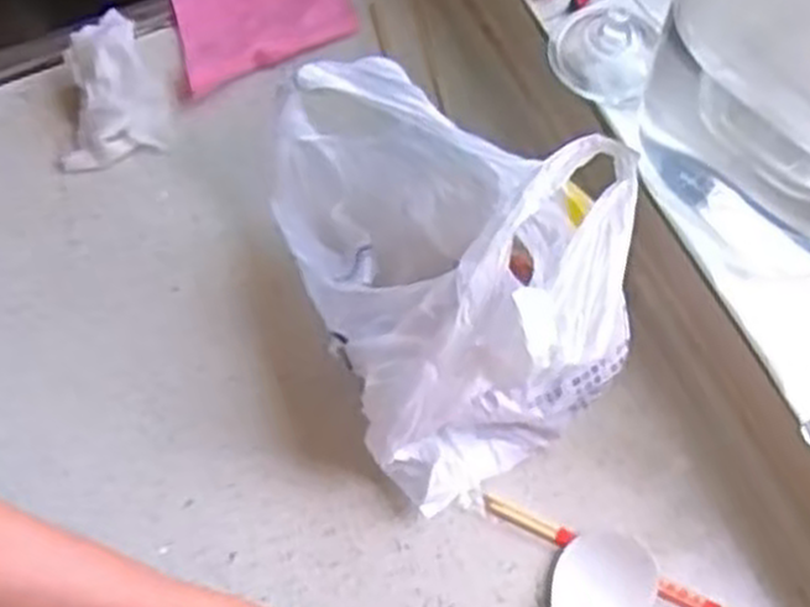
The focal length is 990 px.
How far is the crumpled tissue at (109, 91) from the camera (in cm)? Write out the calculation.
Edges: (110, 9), (109, 167)
Physical span ≈ 11.9 cm
Span in the image = √((110 - 109)² + (167 - 9)²) = 158 px
Distance from the camera = focal length × physical span / span in the image = 990 × 11.9 / 158 = 74.6 cm
